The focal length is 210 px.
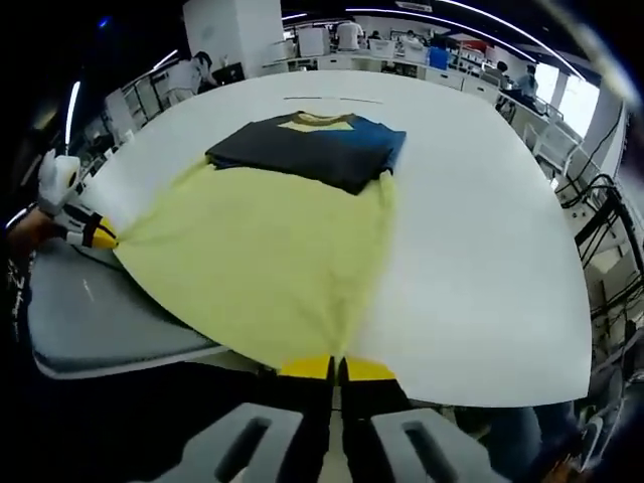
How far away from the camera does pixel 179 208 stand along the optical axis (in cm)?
23.3

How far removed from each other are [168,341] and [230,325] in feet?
0.237

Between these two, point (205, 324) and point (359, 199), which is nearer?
point (205, 324)

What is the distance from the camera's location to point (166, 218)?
0.225 meters

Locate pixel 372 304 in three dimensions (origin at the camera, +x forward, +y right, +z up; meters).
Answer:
(0.174, 0.035, -0.041)

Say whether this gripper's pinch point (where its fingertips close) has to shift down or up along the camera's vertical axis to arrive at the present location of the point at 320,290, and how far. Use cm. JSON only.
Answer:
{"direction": "up", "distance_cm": 2.9}

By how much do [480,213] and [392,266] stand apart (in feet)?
0.471

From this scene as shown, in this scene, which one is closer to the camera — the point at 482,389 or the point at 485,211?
the point at 482,389

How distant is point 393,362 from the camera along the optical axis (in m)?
0.149

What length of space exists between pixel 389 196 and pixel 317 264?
115 millimetres

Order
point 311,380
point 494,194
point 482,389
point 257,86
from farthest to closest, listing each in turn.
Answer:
1. point 257,86
2. point 494,194
3. point 482,389
4. point 311,380

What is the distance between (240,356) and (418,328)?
0.473 ft

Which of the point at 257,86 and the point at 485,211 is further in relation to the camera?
the point at 257,86

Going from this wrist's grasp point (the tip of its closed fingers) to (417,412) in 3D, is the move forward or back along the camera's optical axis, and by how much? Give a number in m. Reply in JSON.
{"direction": "back", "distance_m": 0.074}

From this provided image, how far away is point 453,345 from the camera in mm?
150

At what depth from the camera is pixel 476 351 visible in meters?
0.143

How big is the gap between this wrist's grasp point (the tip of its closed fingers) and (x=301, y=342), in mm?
33

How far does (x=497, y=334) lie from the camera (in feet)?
0.480

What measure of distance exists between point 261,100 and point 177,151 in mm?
308

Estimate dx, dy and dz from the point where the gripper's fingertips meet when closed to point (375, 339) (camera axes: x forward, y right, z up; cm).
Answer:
(3.2, 2.4, -1.2)

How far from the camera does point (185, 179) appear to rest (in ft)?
0.900

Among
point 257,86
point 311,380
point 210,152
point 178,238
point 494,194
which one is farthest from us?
point 257,86

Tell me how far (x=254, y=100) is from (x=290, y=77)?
1.077 ft

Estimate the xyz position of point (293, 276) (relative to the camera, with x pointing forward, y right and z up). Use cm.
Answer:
(17.0, -3.1, -1.6)

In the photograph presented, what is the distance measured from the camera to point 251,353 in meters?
0.132

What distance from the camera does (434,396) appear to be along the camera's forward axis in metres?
0.130

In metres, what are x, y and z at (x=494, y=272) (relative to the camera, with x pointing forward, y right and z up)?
(0.176, 0.172, -0.017)
